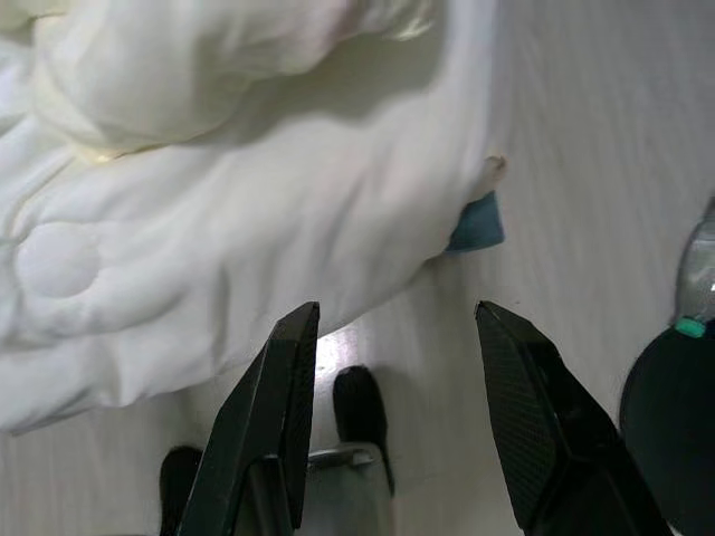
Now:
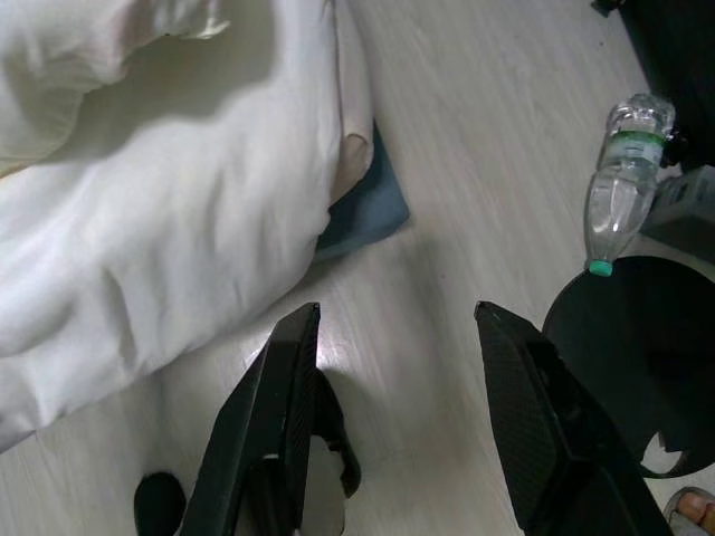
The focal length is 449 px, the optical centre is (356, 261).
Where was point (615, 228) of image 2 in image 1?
[712, 287]
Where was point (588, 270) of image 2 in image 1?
[674, 328]
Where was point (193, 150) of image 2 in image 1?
[337, 152]
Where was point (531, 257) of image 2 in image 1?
[611, 301]
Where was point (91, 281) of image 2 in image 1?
[205, 277]
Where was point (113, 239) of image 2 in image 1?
[237, 236]
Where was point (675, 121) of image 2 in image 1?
out of view
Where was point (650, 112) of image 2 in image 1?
out of view
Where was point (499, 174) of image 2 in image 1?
[593, 208]
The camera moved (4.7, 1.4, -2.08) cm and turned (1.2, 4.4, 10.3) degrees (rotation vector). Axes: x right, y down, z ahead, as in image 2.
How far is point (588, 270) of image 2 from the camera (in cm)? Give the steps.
In image 1: (674, 328)
Lens distortion: small
Without the rotation = (674, 328) rotated by (-1.2, -4.4, -10.3) degrees = (633, 282)
Shift in x = 633 − 588 = 45 px
Pixels from centre = 633 − 356 = 277 px
Depth = (focal length × move right − pixels from centre × move ahead) / shift = (449 × 4.7 − 277 × (-2.08)) / 45 = (2110.3 − (-576.16)) / 45 = 2686.46 / 45 = 59.7 cm
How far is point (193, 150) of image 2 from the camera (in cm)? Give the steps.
In image 1: (337, 152)
Lens distortion: small
Without the rotation = (337, 152) rotated by (-1.2, -4.4, -10.3) degrees = (284, 169)
Shift in x = 284 − 193 = 91 px
Pixels from centre = 284 − 356 = -72 px
Depth = (focal length × move right − pixels from centre × move ahead) / shift = (449 × 4.7 − (-72) × (-2.08)) / 91 = (2110.3 − 149.76) / 91 = 1960.54 / 91 = 21.5 cm
